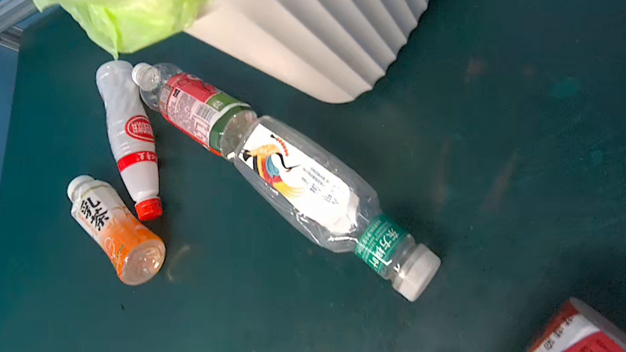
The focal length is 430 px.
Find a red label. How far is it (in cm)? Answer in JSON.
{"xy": [139, 130], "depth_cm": 55.1}
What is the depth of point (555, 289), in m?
0.310
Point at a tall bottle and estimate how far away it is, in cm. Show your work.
Location: (309, 185)
Edge pixels: (264, 196), (310, 139)
Size in pixels = √((310 - 264)² + (196 - 139)²) = 73 px
Real size ≈ 6.5 cm
Distance from the camera = focal length × real size / size in pixels = 430 × 6.5 / 73 = 38.3 cm
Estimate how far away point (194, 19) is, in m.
0.220
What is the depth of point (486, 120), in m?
0.359
